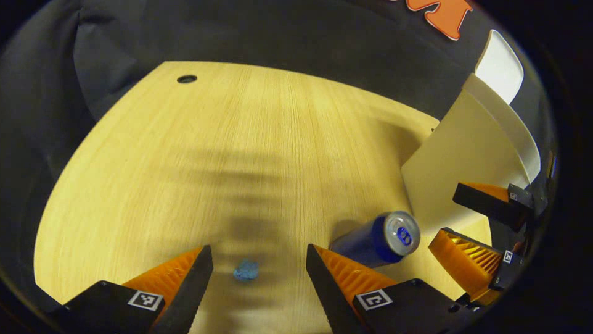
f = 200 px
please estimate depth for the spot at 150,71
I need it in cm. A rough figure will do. 37
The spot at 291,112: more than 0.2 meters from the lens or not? Yes
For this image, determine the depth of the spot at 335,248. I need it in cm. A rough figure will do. 20
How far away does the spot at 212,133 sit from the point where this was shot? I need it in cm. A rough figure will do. 27
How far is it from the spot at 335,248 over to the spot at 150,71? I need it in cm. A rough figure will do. 61
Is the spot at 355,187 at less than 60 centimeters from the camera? Yes
